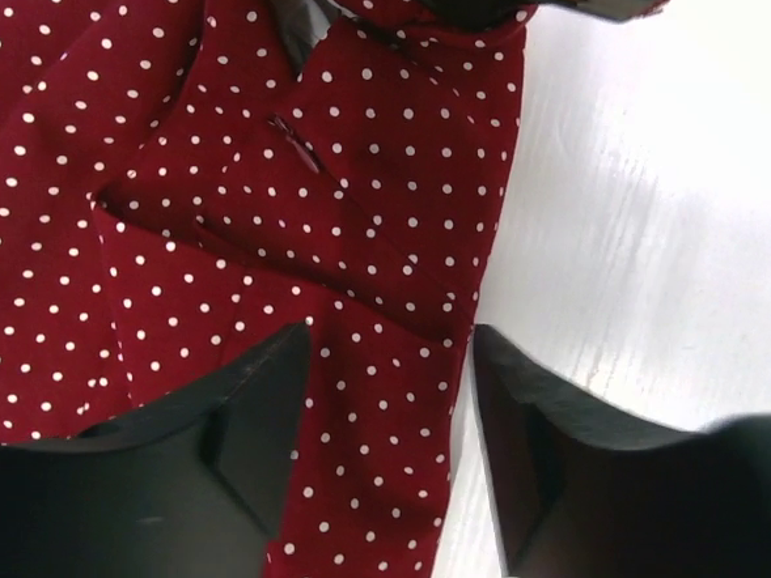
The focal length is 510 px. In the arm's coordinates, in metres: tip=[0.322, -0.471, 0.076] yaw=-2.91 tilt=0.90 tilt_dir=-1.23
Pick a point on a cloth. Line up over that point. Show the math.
Cloth: pixel (193, 198)
Going straight down, the gripper lands at: (401, 325)
Offset right in the image ≈ -0.077 m
Offset up in the image ≈ 0.046 m
Image right, in the arm's axes = (cos(yaw), sin(yaw)) = (cos(-2.91), sin(-2.91)) = (-0.973, -0.230)
Image up, in the arm's axes = (-sin(yaw), cos(yaw)) = (0.230, -0.973)
Move = offset right * image right + offset up * image up = -0.077 * (-0.973, -0.230) + 0.046 * (0.230, -0.973) = (0.086, -0.027) m
Goal = tip + move = (0.322, -0.471) + (0.086, -0.027) = (0.408, -0.498) m
Length of the move = sqrt(0.086^2 + (-0.027)^2) = 0.090 m
Lined up before moving (within 0.02 m)? 0.090 >= 0.02, so no
